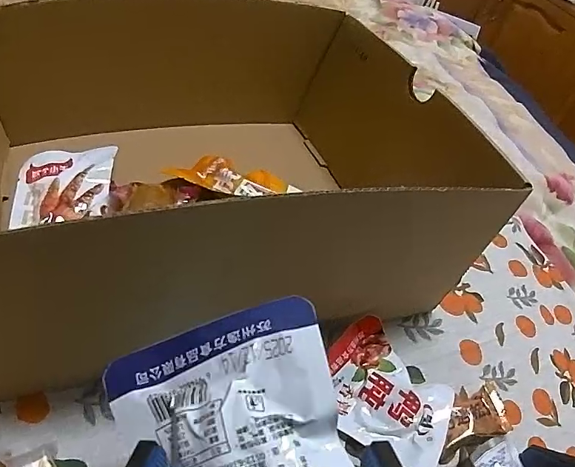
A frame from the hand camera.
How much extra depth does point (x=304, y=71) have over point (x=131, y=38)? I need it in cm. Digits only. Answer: 8.3
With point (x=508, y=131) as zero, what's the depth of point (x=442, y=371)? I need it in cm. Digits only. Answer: -41.1
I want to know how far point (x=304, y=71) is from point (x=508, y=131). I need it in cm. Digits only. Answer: 45.6
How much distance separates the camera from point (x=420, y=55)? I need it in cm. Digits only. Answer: 82.6
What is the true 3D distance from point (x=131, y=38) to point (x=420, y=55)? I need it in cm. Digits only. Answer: 66.4
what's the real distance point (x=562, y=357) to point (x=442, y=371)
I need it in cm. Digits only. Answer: 14.1
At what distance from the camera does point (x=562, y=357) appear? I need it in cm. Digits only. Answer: 32.8
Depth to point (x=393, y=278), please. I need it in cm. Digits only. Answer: 24.5
